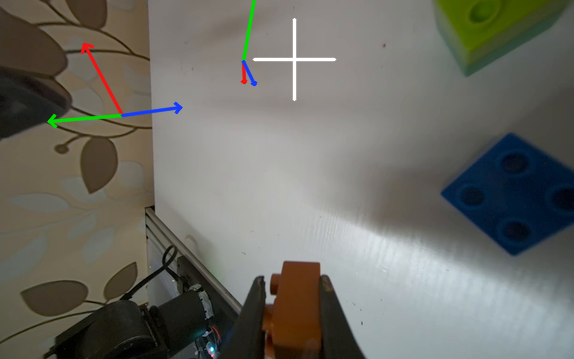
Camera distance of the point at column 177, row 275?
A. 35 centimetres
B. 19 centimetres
A. 35 centimetres
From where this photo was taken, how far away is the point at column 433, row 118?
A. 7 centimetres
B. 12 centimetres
B. 12 centimetres
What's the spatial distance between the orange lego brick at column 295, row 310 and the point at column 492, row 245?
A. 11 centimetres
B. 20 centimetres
A. 11 centimetres
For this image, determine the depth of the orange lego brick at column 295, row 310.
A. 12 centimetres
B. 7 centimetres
B. 7 centimetres
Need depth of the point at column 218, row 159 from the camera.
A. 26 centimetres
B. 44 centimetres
A. 26 centimetres
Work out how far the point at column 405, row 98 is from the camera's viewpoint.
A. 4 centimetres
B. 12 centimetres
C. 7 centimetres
B. 12 centimetres
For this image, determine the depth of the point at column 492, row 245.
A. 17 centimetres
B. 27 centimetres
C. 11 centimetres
C. 11 centimetres
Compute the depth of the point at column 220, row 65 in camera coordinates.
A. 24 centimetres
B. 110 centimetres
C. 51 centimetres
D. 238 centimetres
A. 24 centimetres
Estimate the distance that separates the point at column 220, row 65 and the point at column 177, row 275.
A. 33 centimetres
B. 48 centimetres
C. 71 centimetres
A. 33 centimetres
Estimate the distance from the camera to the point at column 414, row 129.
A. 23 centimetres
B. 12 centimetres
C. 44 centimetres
B. 12 centimetres
